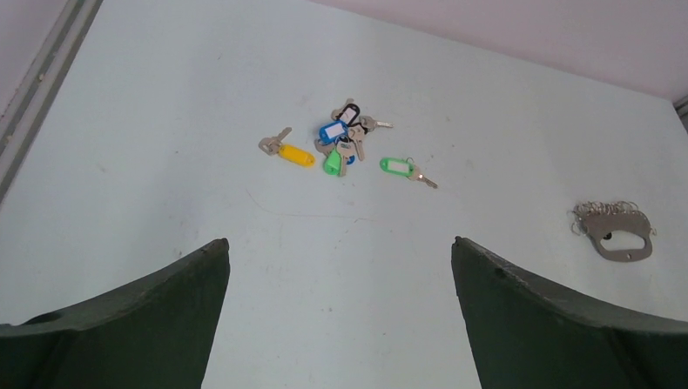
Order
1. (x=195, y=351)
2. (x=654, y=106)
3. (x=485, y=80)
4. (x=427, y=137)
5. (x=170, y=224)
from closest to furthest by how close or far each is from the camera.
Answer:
(x=195, y=351), (x=170, y=224), (x=427, y=137), (x=485, y=80), (x=654, y=106)

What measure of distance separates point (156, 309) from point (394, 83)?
1.847 feet

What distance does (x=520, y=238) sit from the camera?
1.737ft

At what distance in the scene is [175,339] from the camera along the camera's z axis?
99mm

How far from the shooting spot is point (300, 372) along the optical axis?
1.229 ft

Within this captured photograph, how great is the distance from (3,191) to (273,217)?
274mm

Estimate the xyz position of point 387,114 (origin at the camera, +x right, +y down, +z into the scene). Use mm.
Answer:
(65, -120, 564)

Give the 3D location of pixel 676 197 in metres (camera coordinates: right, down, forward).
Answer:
(0.604, 0.005, 0.673)

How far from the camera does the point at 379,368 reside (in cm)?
39.7

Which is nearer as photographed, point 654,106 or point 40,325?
point 40,325

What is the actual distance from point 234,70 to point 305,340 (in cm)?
36.9

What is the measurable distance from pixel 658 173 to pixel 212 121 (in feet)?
2.567

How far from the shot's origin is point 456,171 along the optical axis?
552 millimetres

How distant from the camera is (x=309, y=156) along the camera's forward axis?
0.487 meters

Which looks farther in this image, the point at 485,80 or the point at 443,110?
the point at 485,80

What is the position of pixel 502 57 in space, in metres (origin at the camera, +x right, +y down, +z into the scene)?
(0.301, -0.262, 0.712)

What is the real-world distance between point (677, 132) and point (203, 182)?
3.030 ft

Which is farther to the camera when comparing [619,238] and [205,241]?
[619,238]

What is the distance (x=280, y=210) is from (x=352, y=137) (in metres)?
0.150

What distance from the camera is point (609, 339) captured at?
6.1 centimetres

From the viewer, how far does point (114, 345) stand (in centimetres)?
7.3

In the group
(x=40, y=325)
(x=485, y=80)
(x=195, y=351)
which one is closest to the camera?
(x=40, y=325)

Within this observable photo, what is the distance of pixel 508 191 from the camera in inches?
22.15
